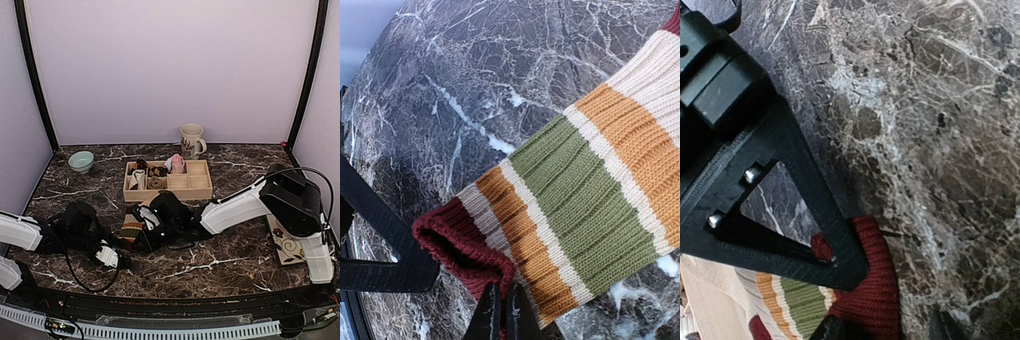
Question: How much distance separates the camera from the red cuff at (871, 281)? Round it.
Answer: About 4 in.

